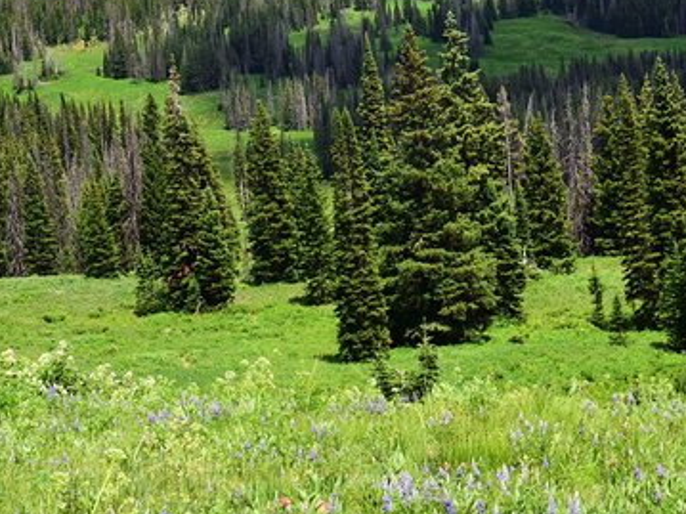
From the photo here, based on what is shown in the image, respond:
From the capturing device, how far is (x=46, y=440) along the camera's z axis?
25.8 ft

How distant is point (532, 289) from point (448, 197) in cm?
2173

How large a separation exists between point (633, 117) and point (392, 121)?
35143 mm

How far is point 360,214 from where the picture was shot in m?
45.4

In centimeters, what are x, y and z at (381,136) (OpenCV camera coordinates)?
(298, -904, 6461)

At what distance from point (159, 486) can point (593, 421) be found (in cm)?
311

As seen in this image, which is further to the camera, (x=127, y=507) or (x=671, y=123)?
(x=671, y=123)

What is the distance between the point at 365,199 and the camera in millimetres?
47267

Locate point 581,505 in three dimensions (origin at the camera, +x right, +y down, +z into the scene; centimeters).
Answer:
(123, 129, 429)

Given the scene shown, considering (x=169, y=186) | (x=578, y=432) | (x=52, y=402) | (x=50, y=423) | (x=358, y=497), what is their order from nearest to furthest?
(x=358, y=497)
(x=578, y=432)
(x=50, y=423)
(x=52, y=402)
(x=169, y=186)

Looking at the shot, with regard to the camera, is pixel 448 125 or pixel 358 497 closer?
pixel 358 497

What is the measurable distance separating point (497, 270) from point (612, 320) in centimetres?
754

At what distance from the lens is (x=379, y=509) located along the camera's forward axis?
471cm

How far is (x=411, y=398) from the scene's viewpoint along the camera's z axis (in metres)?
9.73

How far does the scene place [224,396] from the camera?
376 inches

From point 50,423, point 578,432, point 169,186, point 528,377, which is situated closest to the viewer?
point 578,432

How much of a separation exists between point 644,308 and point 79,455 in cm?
4897

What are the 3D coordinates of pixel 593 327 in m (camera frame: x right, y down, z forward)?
(14.41, 4.07, 47.88)

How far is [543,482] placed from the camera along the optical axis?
4894 mm

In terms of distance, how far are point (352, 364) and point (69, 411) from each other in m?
33.4

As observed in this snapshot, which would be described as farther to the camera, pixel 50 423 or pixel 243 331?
pixel 243 331

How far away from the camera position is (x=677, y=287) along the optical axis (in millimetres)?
43345

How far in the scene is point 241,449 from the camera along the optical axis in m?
6.38
